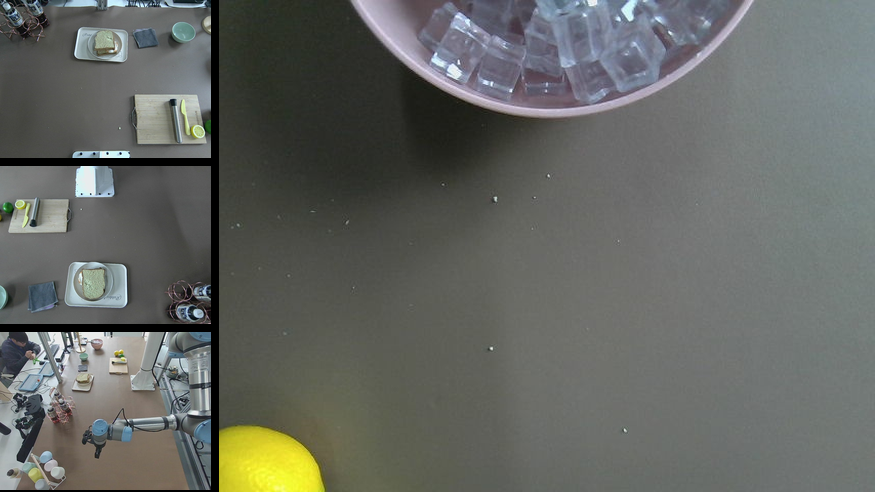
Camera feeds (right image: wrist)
Operator: What distance separates the yellow lemon at pixel (264, 464) from the camera? Tell me briefly.
Robot: The distance between the lens and the yellow lemon at pixel (264, 464) is 28.4 cm.
Operator: What distance separates point (483, 249) from the camera? Tell me briefly.
Robot: The distance between the lens and point (483, 249) is 31.4 cm.
Operator: What distance separates point (778, 382) from the camera? Tell me briefly.
Robot: The distance between the lens and point (778, 382) is 31.9 cm.
Operator: What distance separates point (316, 442) from the camera? Tell me briefly.
Robot: The distance between the lens and point (316, 442) is 33.1 cm.
Operator: What distance separates point (641, 142) from the camera? Tell me briefly.
Robot: The distance between the lens and point (641, 142) is 30.4 cm.
Operator: What distance separates point (245, 69) from the camera? Tell me briefly.
Robot: The distance between the lens and point (245, 69) is 30.4 cm.
Operator: Find out if point (668, 281) is farther than 40 cm from the camera
Robot: no
